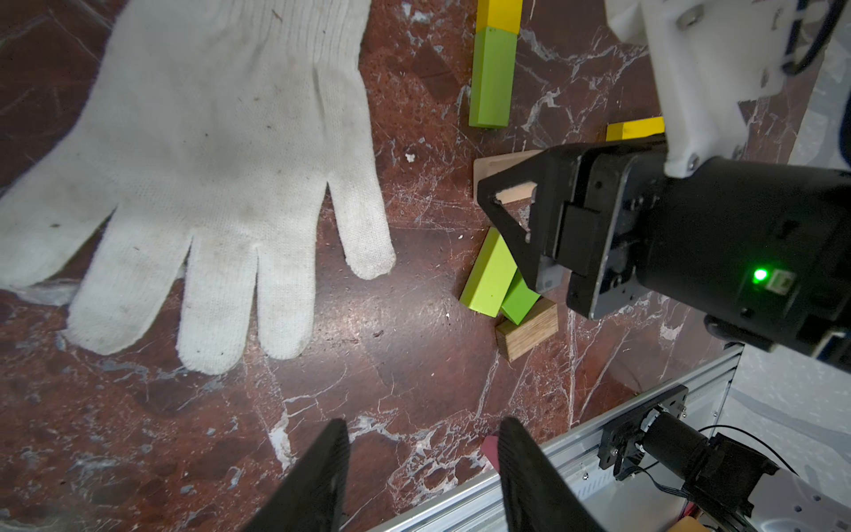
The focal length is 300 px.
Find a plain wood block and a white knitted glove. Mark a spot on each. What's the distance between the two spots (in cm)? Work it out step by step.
Plain wood block: at (521, 337), depth ≈ 25.7 cm
White knitted glove: at (216, 131), depth ≈ 13.5 cm
Gap across the image ≈ 21.2 cm
Depth gap = 25.7 − 13.5 = 12.2 cm
Total distance = √(gap across the image² + depth gap²) = √(21.2² + 12.2²) = 24.5 cm
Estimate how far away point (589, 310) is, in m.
0.13
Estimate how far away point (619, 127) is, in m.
0.25
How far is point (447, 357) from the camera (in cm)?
24.5
